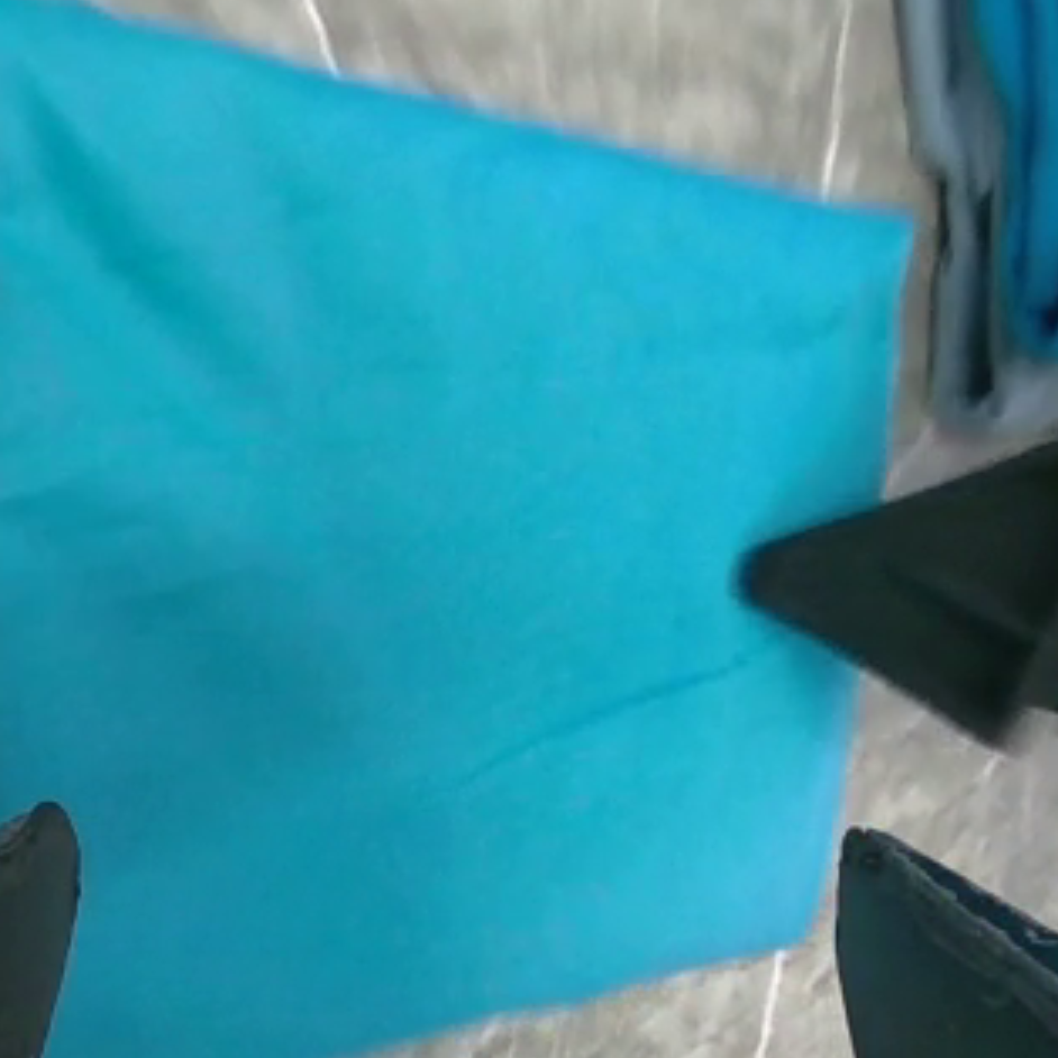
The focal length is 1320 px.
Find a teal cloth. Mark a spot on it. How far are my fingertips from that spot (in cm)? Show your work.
Where the fingertips would meet: pixel (451, 853), depth ≈ 14.9 cm
Teal cloth: pixel (355, 426), depth ≈ 26.0 cm
Ahead = object depth - fingertip depth = 26.0 - 14.9 = 11.1 cm
Right of the fingertips ≈ -2.3 cm
Down from the fingertips ≈ -7.1 cm
Total distance = √(ahead² + right² + down²) = √(11.1² + (-2.3)² + (-7.1)²) = 13.4 cm
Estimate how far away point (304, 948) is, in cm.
25.5
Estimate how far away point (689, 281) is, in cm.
30.4
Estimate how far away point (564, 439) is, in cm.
28.8
